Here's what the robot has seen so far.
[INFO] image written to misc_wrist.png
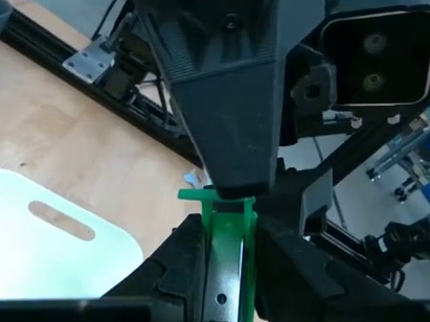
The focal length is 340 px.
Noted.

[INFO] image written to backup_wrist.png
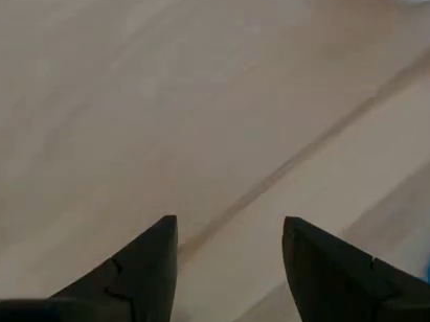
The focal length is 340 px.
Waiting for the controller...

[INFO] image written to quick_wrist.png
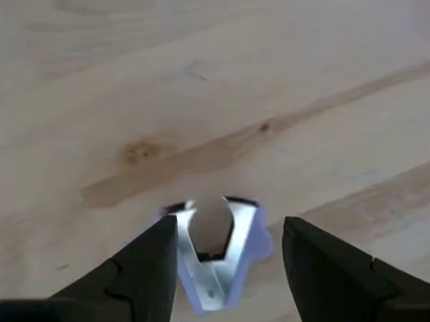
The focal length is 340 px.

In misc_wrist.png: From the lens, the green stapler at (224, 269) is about 0.097 metres away.
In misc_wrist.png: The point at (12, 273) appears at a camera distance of 0.270 metres.
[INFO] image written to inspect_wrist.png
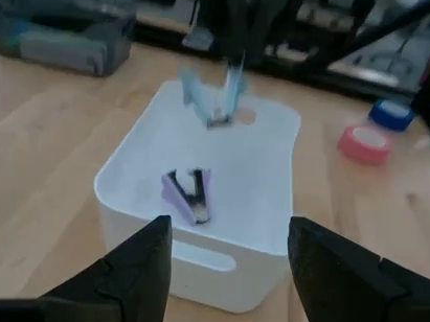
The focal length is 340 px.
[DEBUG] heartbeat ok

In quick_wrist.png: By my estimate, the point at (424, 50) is 0.156 metres from the camera.
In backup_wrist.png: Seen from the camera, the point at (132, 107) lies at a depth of 0.154 metres.
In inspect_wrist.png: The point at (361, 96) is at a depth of 0.614 metres.
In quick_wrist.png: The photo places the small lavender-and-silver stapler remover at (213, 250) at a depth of 0.157 metres.
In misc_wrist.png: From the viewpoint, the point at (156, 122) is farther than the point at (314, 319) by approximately 0.488 metres.
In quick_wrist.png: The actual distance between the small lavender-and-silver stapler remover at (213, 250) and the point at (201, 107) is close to 0.066 metres.
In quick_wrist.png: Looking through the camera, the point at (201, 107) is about 0.148 metres away.
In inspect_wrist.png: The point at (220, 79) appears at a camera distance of 0.575 metres.
